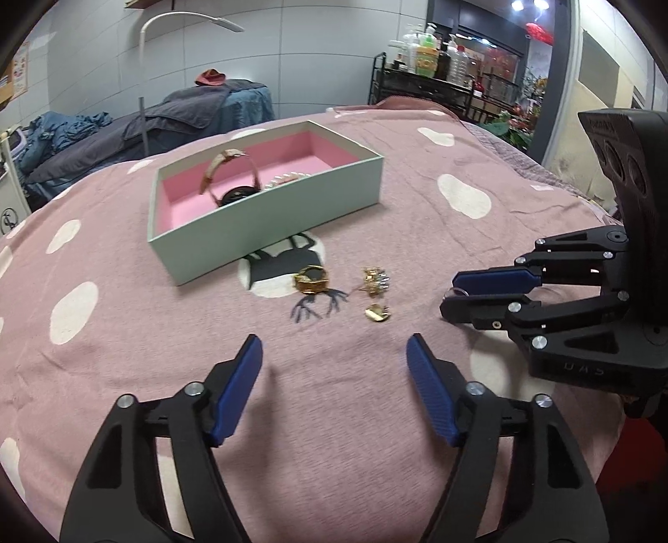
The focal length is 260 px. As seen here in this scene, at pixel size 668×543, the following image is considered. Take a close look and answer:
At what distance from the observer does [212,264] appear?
0.180 metres

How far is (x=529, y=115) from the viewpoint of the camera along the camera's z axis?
274.0 centimetres

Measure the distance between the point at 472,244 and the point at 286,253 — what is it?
6.02 inches

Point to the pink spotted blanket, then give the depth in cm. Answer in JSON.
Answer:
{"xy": [125, 368], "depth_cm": 11.3}

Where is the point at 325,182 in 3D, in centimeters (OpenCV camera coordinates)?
(-0.6, -6.7, 18.9)

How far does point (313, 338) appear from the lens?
14.4 cm

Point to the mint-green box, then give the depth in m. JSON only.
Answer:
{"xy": [267, 228], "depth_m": 0.189}

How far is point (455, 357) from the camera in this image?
0.127 metres

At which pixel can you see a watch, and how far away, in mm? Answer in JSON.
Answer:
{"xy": [230, 178], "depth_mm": 281}

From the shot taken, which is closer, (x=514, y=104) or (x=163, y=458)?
(x=163, y=458)

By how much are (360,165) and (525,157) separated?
51.2 cm

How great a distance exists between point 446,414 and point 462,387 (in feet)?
0.042

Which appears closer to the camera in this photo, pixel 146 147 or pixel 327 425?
pixel 327 425

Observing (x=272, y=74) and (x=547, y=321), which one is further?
(x=272, y=74)

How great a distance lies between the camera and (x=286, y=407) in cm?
11.4

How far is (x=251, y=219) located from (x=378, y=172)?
0.115 metres

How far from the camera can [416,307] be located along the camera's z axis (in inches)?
6.10

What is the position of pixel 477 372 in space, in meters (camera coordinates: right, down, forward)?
(0.079, 0.056, 0.116)

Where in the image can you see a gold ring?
[311,281]

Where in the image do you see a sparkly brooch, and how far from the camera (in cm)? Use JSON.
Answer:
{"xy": [376, 279], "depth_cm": 16.4}

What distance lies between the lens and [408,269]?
178 mm

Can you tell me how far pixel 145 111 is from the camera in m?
0.601
